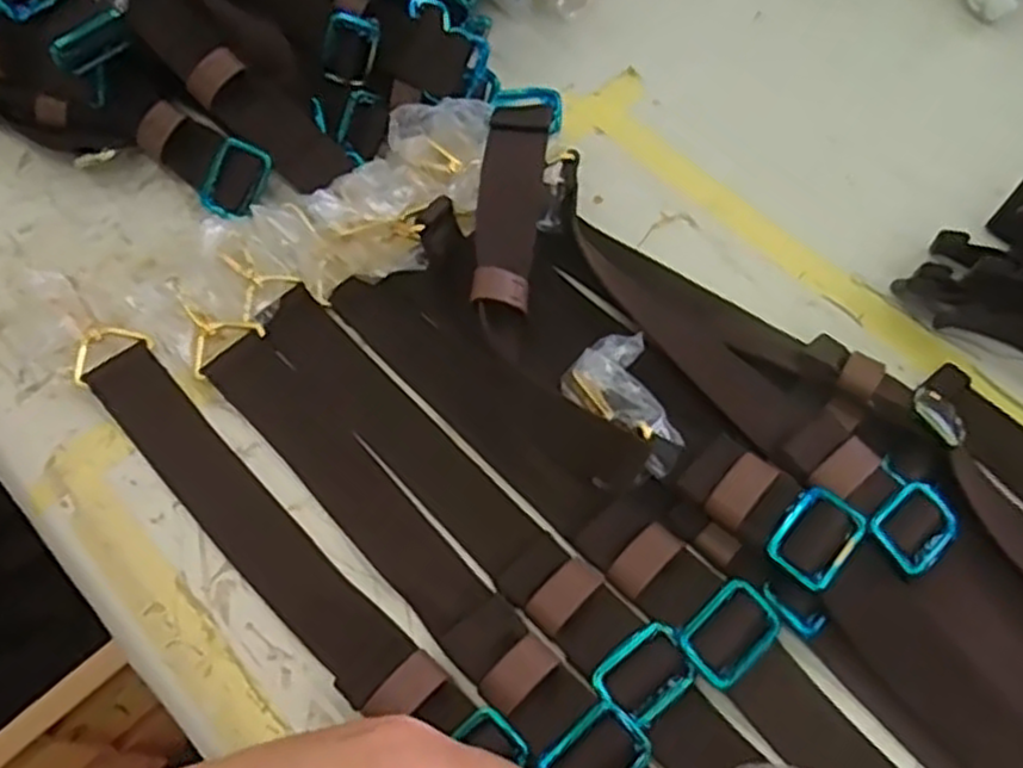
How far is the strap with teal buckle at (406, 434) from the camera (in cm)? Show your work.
Edges: (293, 288), (601, 662)
Physical span ≈ 24.0 cm
Apparent span = √((601 − 293)² + (662 − 288)²) = 484 px
Focal length ≈ 830 px
Depth = focal length × physical span ÷ apparent span = 830 × 24.0 ÷ 484 = 41.2 cm
